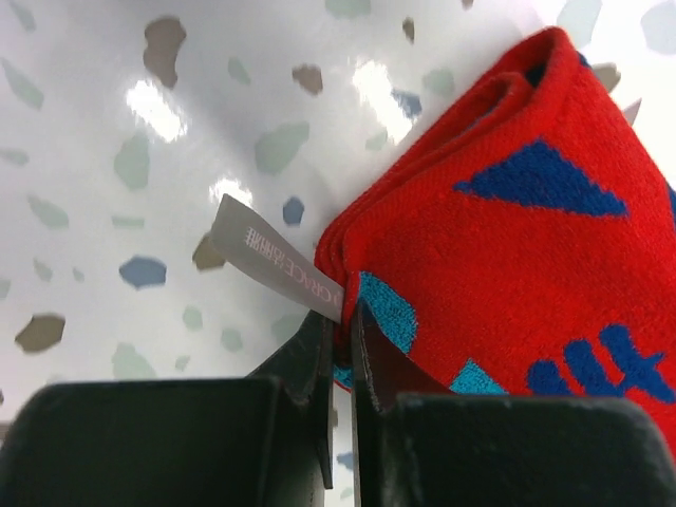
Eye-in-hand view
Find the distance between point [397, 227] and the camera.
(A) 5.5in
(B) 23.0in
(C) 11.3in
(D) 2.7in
A
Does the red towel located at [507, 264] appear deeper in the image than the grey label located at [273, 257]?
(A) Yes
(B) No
A
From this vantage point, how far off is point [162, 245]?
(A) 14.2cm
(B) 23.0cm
A
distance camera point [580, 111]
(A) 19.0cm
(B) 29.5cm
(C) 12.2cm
C
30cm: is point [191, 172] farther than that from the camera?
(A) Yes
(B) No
B
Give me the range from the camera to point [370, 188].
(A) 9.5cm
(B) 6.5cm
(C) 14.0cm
C
